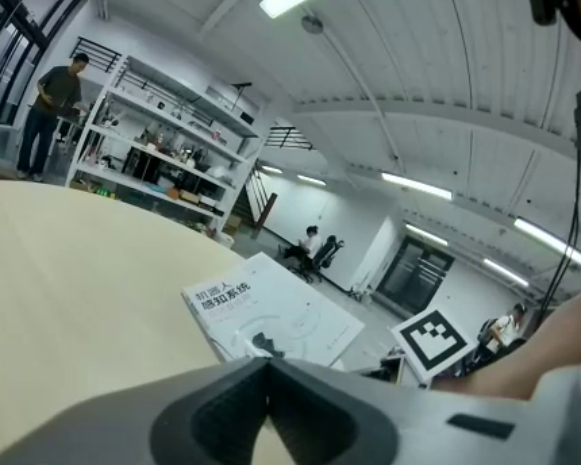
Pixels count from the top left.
Query: Tell me the distance from the viewpoint to the point at 391,102.
Result: around 2.24 metres
Query: Measure how far the point at 391,102 and the point at 415,284 are from each other.
Result: around 5.13 metres
Query: Of the point at 320,135 and the point at 179,108, which sits deeper in the scene?
Result: the point at 320,135
